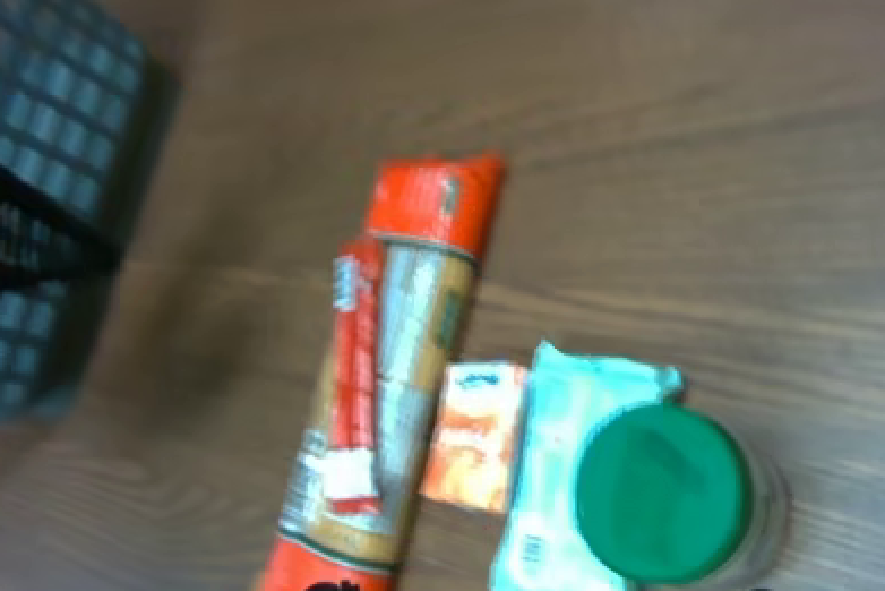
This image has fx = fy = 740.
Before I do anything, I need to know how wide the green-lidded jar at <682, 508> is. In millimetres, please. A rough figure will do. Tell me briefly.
The green-lidded jar at <682, 508>: about 61 mm.
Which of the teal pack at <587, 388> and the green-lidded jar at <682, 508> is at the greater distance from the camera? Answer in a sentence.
The teal pack is farther.
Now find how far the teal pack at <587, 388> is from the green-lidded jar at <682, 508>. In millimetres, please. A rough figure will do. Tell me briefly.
Around 105 mm, point to point.
